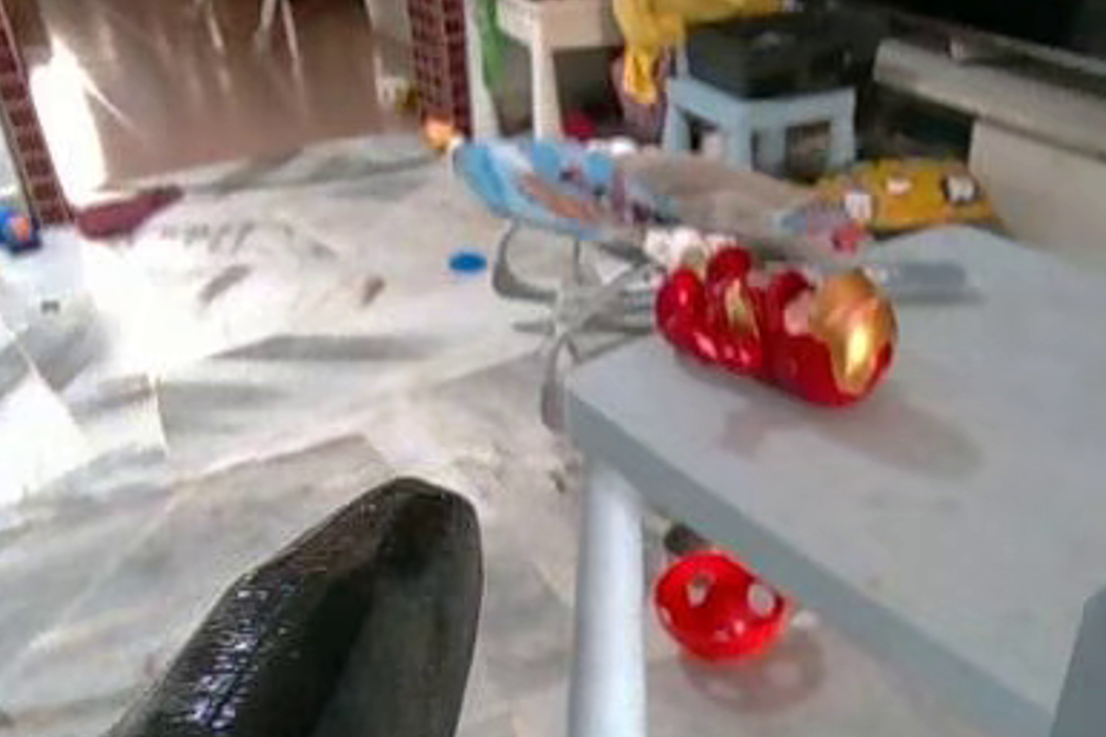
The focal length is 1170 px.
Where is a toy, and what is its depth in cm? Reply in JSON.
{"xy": [809, 336], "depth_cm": 84.7}
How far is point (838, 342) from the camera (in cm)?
83.9
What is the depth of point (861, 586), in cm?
71.6
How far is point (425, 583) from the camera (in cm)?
8.6
